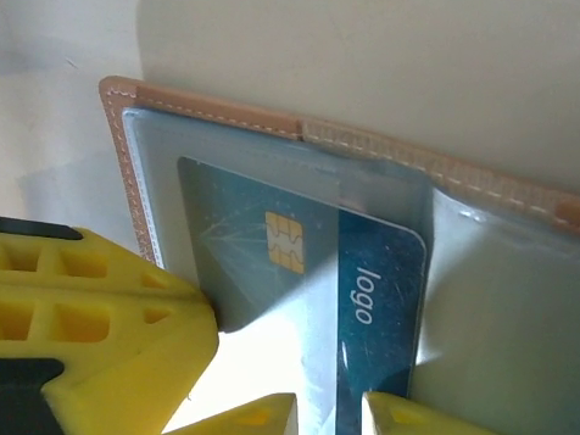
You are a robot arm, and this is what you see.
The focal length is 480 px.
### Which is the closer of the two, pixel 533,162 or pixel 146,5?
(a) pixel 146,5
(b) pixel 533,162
(b) pixel 533,162

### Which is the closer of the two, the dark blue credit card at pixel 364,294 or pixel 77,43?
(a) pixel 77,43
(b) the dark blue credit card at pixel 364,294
(b) the dark blue credit card at pixel 364,294

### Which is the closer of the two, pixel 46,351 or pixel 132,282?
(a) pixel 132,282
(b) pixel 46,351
(b) pixel 46,351

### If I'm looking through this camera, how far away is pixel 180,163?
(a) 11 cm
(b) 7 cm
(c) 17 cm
(a) 11 cm

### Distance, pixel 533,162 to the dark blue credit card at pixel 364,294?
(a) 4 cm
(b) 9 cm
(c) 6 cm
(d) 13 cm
(a) 4 cm

